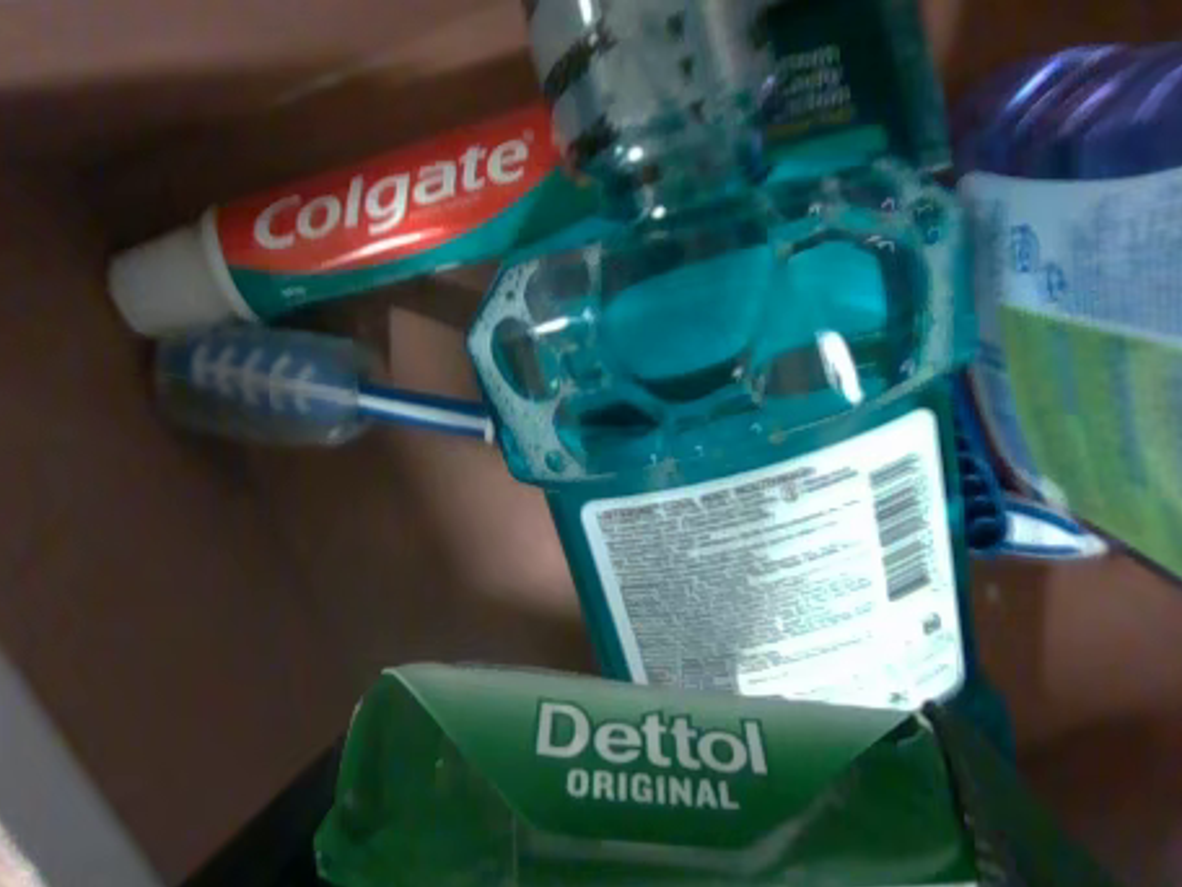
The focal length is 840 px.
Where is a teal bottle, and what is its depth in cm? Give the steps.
Pixel: (719, 348)
Endpoints: (470, 354), (965, 354)
Size in pixels = 965 - 470 = 495 px
Physical size ≈ 7.5 cm
Distance from the camera = focal length * physical size / size in pixels = 840 * 7.5 / 495 = 12.7 cm
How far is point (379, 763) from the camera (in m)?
0.072
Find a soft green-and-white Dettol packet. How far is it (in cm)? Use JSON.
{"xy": [563, 802], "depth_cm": 6.8}
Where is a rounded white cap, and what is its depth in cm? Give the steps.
Pixel: (167, 286)
Endpoints: (153, 242), (189, 328)
Size in pixels = sqrt((189 - 153)^2 + (328 - 242)^2) = 93 px
Physical size ≈ 1.6 cm
Distance from the camera = focal length * physical size / size in pixels = 840 * 1.6 / 93 = 14.5 cm
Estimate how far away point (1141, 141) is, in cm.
9.5
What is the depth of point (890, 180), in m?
0.120
